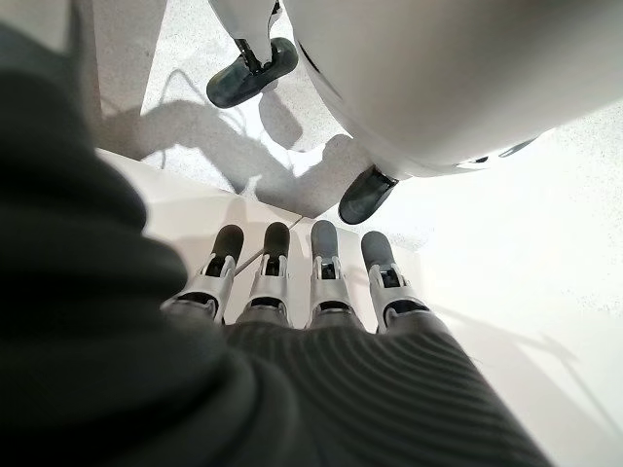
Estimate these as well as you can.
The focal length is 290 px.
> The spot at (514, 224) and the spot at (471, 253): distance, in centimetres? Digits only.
8
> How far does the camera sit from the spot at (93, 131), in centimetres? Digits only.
54
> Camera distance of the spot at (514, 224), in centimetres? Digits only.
49
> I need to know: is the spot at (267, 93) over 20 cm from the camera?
Yes.
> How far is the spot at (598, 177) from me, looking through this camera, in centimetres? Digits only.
46
